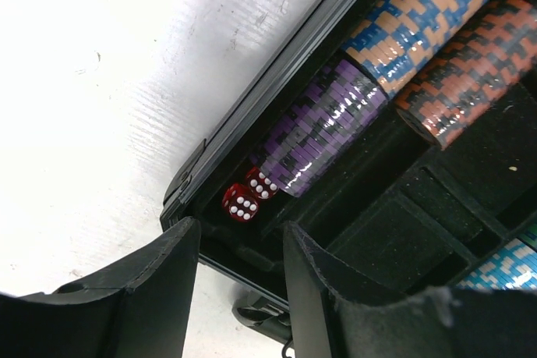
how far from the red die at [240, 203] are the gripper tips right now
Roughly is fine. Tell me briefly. About 2 inches.
